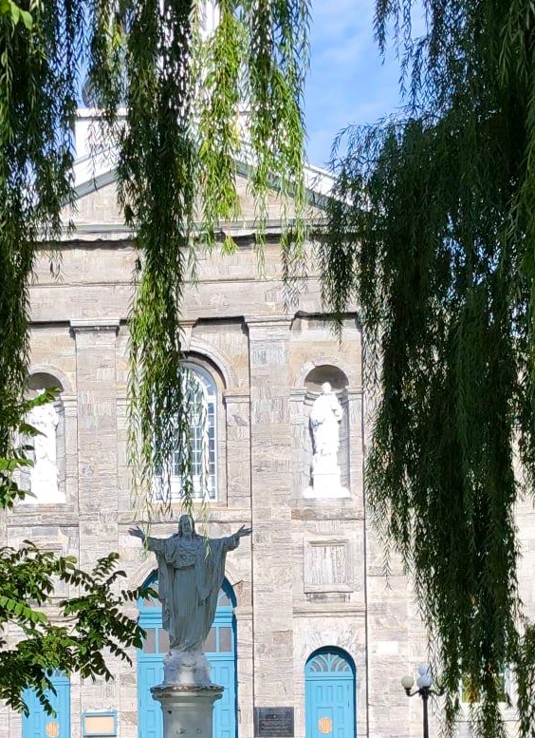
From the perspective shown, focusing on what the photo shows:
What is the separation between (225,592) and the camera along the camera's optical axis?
3265cm

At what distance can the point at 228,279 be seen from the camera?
3355cm

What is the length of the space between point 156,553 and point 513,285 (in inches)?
376

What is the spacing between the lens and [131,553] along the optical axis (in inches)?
1283

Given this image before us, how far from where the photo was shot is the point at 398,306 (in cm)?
1313

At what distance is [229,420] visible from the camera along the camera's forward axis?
33363 mm

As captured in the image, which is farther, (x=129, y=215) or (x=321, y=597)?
(x=321, y=597)

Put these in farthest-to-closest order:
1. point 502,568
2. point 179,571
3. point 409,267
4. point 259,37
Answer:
point 179,571, point 409,267, point 502,568, point 259,37

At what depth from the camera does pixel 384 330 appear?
13.5m

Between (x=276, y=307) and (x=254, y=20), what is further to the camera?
(x=276, y=307)

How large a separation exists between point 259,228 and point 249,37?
109 centimetres

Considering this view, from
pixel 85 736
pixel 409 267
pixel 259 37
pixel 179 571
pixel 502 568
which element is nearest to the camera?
pixel 259 37

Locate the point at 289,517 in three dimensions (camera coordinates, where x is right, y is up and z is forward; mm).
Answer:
(493, -3234, 32785)

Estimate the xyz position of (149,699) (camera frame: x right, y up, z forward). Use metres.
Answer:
(-2.52, -7.08, 31.65)

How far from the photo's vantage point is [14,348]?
10.7 metres

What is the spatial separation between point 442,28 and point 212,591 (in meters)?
7.80

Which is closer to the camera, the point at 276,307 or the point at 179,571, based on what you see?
the point at 179,571

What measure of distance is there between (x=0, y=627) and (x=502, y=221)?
4.09 meters

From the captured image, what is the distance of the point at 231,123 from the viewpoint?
854 centimetres

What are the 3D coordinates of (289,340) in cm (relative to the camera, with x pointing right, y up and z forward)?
(48, 61, 3363)

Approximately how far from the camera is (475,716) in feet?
42.5

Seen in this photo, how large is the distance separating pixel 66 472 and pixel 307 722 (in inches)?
299

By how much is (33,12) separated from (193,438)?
2.82 m
